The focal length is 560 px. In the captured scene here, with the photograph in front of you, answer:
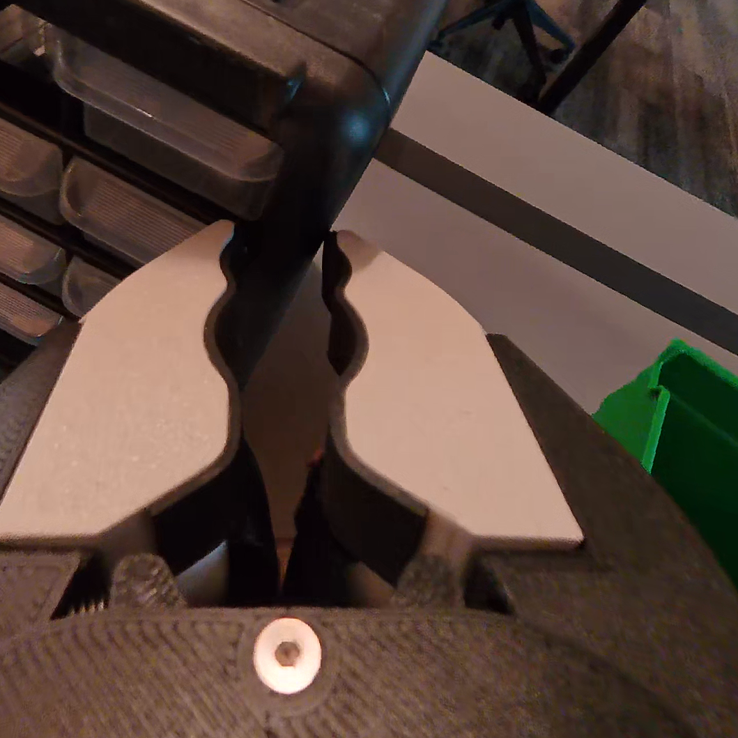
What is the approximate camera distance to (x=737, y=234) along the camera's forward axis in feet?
1.886

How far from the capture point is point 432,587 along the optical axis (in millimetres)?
65

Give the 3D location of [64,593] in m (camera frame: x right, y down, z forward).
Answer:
(-0.032, 0.023, 0.059)

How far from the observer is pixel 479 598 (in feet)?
0.234

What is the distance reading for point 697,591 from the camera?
7.0cm

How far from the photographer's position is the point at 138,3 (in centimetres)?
8.3

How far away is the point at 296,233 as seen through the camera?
0.122 meters

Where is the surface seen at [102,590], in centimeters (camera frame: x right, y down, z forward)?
(-3.1, 2.5, 6.6)

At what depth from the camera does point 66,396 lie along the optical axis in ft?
0.252

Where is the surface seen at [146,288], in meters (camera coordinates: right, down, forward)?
(-0.042, -0.015, 0.097)

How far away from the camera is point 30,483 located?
0.220 feet

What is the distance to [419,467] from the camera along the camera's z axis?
0.252 ft
